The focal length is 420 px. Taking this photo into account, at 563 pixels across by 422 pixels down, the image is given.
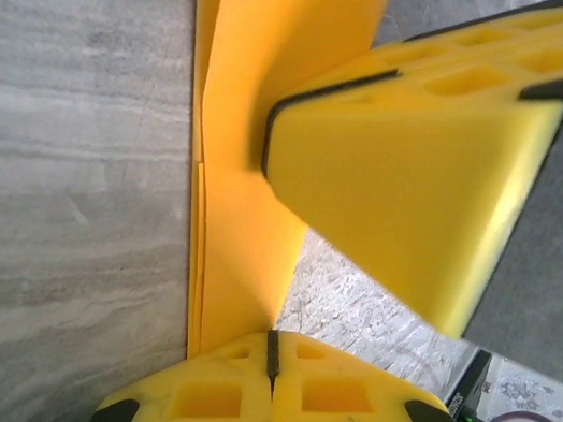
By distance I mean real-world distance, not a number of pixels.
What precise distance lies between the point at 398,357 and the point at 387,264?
14.1 centimetres

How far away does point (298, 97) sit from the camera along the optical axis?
70mm

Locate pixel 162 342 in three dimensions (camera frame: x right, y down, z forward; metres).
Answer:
(-0.020, 0.022, 0.072)

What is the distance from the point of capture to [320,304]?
11.4 cm

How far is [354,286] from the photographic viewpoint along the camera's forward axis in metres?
0.129

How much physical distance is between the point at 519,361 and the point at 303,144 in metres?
0.045

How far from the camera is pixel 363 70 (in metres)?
0.074

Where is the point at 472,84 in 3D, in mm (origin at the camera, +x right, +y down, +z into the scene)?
(28, -19, 63)

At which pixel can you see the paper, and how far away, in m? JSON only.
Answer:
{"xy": [248, 133], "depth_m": 0.070}

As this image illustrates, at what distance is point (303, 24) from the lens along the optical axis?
72 mm

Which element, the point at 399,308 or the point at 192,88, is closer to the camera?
the point at 192,88

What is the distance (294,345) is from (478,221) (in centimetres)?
4.5

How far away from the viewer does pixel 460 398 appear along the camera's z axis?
34.5 cm

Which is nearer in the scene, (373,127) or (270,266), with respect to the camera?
(373,127)

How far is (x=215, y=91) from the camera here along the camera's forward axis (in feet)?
0.206

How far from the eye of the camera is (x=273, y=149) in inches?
2.75

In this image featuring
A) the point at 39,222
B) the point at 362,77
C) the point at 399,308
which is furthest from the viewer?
the point at 399,308
